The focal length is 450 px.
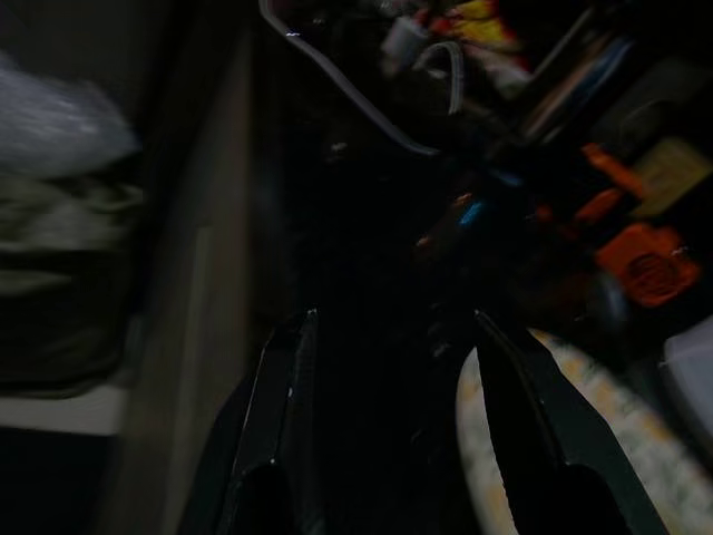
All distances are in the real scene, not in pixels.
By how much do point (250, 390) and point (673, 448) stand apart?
318mm

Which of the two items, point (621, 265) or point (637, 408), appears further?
point (621, 265)

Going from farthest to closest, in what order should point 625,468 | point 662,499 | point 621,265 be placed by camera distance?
point 621,265 > point 662,499 > point 625,468

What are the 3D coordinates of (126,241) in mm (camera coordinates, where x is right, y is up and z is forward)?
(-409, 27, 796)

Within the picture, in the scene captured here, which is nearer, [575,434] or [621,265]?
[575,434]

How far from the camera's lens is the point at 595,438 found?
0.232 feet

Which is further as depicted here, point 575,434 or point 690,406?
point 690,406

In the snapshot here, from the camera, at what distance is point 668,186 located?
1.713ft

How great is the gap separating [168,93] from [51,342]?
54.4 cm

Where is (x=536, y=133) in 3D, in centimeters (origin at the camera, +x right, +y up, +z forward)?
(22.6, 15.5, 56.6)

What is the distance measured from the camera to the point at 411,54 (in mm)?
486

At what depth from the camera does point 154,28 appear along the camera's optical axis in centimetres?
88.8

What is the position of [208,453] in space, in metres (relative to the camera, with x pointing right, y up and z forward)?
(-0.023, -0.030, 0.068)

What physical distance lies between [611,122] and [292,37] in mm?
395

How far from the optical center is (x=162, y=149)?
0.919 metres

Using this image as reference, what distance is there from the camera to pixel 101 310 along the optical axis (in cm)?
85.0

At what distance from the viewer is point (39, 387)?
0.814 metres

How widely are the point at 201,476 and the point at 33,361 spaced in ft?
3.262

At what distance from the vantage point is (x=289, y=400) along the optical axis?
0.076 m

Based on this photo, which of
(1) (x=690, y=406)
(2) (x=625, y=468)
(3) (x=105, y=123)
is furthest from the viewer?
(3) (x=105, y=123)

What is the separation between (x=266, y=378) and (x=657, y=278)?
533 millimetres

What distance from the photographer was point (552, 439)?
0.069 m

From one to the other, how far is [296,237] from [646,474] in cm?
25.2
